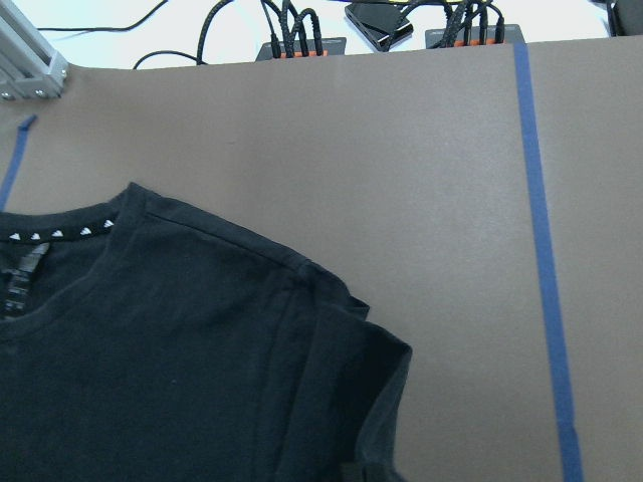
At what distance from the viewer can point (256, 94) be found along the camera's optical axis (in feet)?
1.21

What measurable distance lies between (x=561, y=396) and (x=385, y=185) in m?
0.16

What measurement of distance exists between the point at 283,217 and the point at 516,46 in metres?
0.22

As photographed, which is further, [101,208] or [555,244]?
[101,208]

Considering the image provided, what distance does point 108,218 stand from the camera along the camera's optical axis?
340 millimetres

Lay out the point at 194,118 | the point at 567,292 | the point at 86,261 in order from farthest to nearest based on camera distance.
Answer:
the point at 194,118
the point at 86,261
the point at 567,292

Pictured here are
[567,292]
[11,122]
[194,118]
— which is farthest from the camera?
[11,122]

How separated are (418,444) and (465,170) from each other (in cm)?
17.6

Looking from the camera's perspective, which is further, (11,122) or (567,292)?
(11,122)

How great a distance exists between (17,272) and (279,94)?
231mm

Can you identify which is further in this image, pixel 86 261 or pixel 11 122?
pixel 11 122

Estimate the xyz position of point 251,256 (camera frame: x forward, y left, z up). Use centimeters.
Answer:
(30.9, 4.7, -1.1)

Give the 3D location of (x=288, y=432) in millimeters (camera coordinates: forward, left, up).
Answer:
(257, 19, -107)

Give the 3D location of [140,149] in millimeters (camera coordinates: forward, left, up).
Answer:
(366, 144, 71)

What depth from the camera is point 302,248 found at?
1.021 ft

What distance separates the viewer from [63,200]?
358 millimetres

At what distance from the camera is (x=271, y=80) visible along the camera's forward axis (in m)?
0.37

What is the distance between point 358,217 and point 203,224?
10.7cm

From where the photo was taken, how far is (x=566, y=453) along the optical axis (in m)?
0.24

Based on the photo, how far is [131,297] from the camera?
1.027ft

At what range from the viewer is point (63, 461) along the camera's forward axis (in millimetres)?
279

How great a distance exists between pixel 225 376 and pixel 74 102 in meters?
0.27

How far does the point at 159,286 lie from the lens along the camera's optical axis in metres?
0.31
